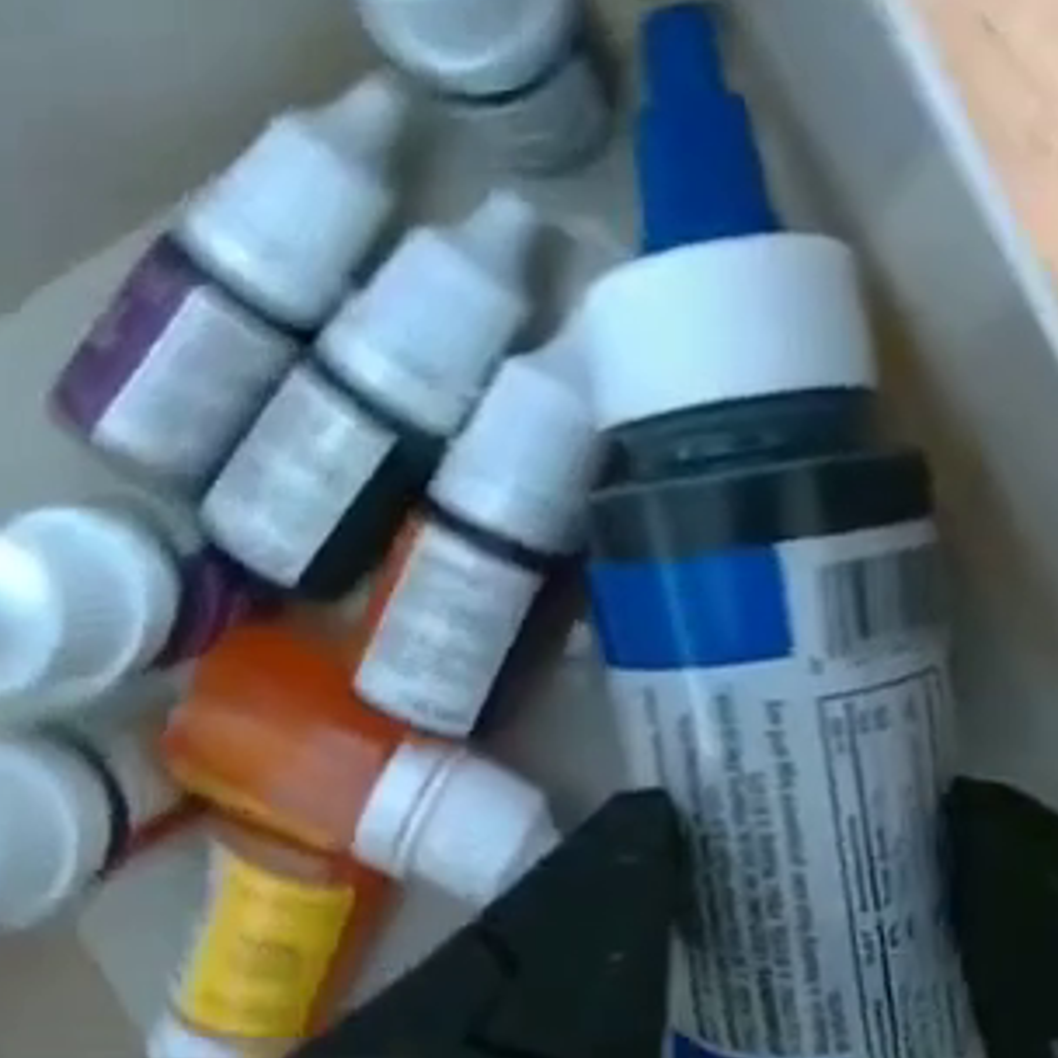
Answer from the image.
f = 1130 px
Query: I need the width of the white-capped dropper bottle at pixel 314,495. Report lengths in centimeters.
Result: A gripper closing on the white-capped dropper bottle at pixel 314,495 needs an opening of about 1.6 centimeters.
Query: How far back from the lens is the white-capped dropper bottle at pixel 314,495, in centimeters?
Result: The white-capped dropper bottle at pixel 314,495 is at a depth of 11.3 centimeters.
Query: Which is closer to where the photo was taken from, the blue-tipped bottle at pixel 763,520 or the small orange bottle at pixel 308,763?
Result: Between the blue-tipped bottle at pixel 763,520 and the small orange bottle at pixel 308,763, the one closer to the camera is the blue-tipped bottle.
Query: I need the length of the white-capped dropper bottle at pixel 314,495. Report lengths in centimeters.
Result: The maximum extent of the white-capped dropper bottle at pixel 314,495 is roughly 4.9 centimeters.
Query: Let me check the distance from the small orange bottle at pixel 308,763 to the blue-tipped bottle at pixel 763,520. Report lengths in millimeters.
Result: A string stretched from the small orange bottle at pixel 308,763 to the blue-tipped bottle at pixel 763,520 would measure 55 millimeters.
